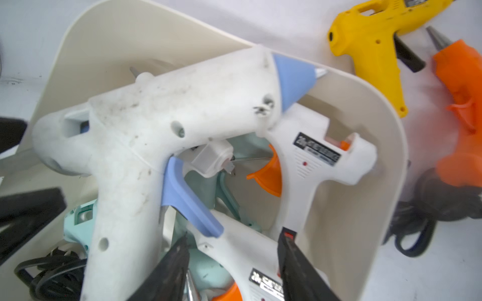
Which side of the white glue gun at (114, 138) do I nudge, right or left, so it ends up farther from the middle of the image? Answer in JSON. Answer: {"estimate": "right"}
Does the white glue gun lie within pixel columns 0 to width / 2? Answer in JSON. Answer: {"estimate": "yes"}
